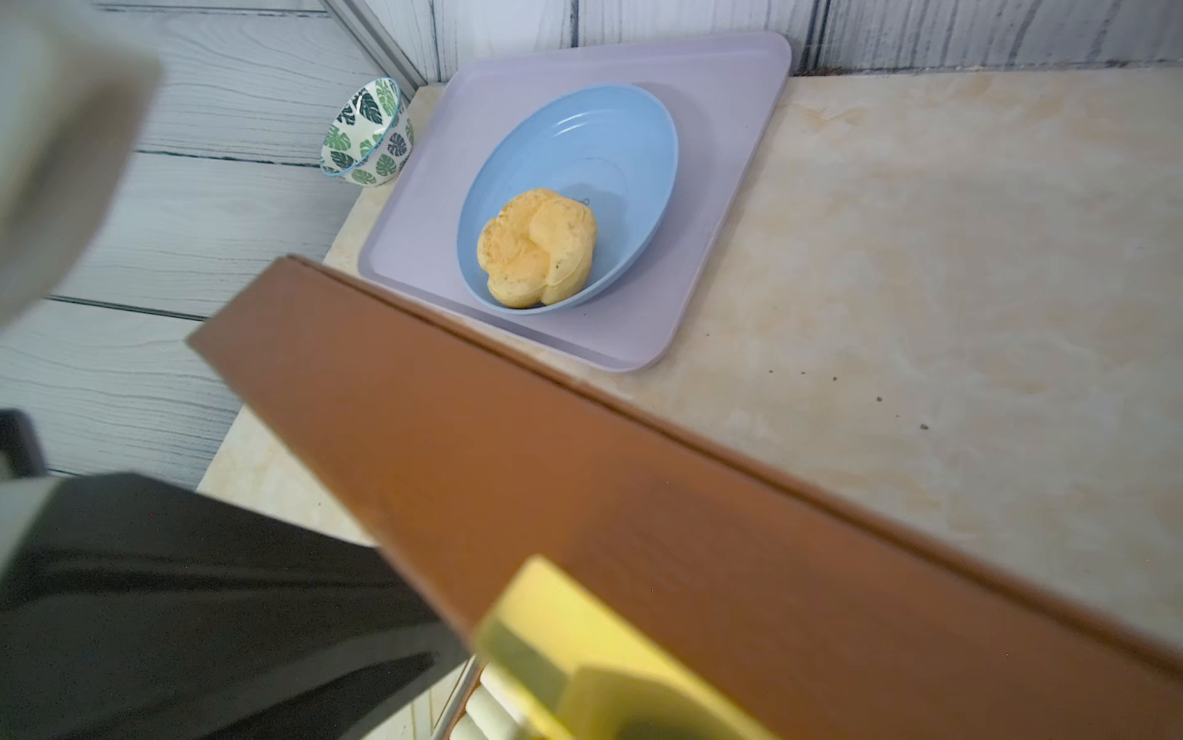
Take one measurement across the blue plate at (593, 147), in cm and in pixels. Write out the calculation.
Physical size ≈ 19.9 cm
Edge pixels: (474, 295), (663, 106)
Size in the image = sqrt((663 - 474)^2 + (295 - 106)^2) = 267 px
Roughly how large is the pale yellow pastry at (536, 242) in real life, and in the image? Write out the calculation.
Physical size ≈ 8.3 cm
Edge pixels: (536, 189), (536, 302)
Size in the image = 302 - 189 = 113 px
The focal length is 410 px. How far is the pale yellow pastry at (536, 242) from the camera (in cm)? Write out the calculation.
Distance from the camera = focal length * physical size / size in the image = 410 * 8.3 / 113 = 30.1 cm
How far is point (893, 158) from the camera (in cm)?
25.0
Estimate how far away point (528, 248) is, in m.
0.307
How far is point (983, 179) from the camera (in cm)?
22.6
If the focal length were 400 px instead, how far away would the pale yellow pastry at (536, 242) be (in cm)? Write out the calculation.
Distance from the camera = focal length * physical size / size in the image = 400 * 8.3 / 113 = 29.4 cm
